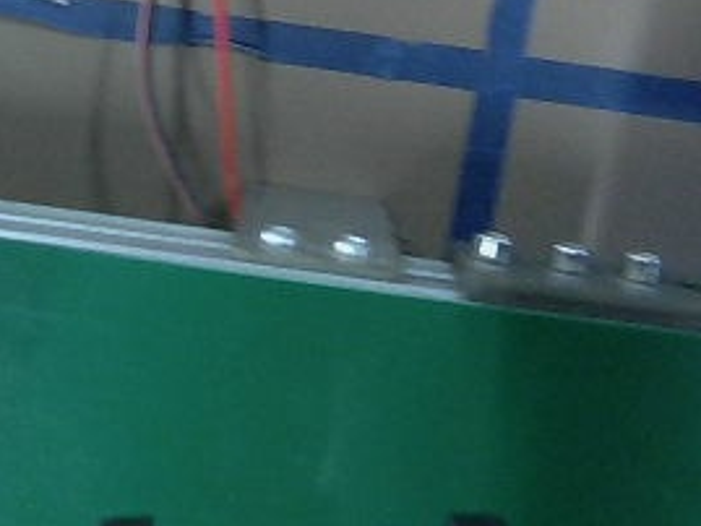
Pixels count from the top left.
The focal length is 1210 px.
Along the viewing direction, how far away is the spot at pixel (577, 298)?
0.235 metres.
Tell me the distance from the camera to the spot at pixel (243, 201).
0.295 metres.
In this picture, how far from the camera is the spot at pixel (686, 415)?
0.243 metres.
How far is the spot at pixel (454, 53) from where the picture was taken?
0.293 metres.
Can you tell how far the spot at pixel (144, 154) is from the camera?
0.295 metres.
Can you tell how far the spot at pixel (69, 63) is from the camera?
0.288 metres.
Give me the range from the camera to the spot at pixel (217, 37).
0.288 metres.
